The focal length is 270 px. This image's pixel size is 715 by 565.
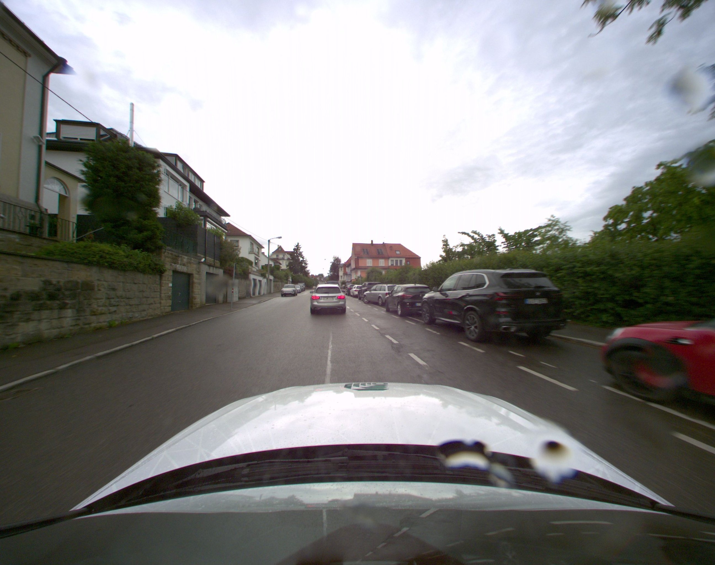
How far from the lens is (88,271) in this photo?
8819 mm

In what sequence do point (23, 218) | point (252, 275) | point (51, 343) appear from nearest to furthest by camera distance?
point (51, 343) < point (23, 218) < point (252, 275)

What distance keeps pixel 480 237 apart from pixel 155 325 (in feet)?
60.2

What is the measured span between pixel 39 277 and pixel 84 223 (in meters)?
12.5

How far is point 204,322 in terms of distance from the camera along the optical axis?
11.3 m

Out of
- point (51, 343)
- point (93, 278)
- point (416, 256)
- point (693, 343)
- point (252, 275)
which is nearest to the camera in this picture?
point (693, 343)

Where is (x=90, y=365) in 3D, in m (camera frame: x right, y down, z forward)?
(-5.67, 1.73, 5.57)

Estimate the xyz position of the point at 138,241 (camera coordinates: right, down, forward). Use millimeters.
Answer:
(-9780, -1691, 11666)

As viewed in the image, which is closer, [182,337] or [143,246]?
[182,337]

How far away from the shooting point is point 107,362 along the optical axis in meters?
5.72

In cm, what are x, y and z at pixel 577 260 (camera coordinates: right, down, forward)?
(640, -61, 795)

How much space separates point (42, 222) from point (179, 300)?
6280mm

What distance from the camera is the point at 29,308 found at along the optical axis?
7.00 m

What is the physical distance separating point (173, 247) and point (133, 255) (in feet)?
10.5

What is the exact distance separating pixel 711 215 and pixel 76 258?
25.2 meters

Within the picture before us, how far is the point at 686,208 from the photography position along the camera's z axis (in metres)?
12.5

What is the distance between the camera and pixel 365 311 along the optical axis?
13.2 m

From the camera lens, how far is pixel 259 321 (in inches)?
427

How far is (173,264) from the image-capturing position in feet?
45.5

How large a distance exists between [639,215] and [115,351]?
24.8m

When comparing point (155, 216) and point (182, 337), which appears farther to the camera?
point (155, 216)

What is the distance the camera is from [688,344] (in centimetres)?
288

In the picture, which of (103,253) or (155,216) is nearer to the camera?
(103,253)
